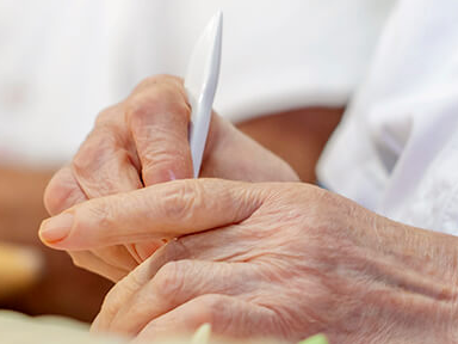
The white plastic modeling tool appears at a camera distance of 21.0 inches.
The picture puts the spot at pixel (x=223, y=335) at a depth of 18.3 inches.
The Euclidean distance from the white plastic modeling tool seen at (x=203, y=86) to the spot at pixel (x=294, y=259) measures 3.6 inches.
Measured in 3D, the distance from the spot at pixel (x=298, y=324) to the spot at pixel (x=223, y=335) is 1.3 inches.
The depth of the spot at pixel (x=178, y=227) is 19.4 inches.
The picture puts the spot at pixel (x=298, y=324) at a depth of 19.0 inches.
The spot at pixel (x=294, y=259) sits 19.2 inches from the camera.
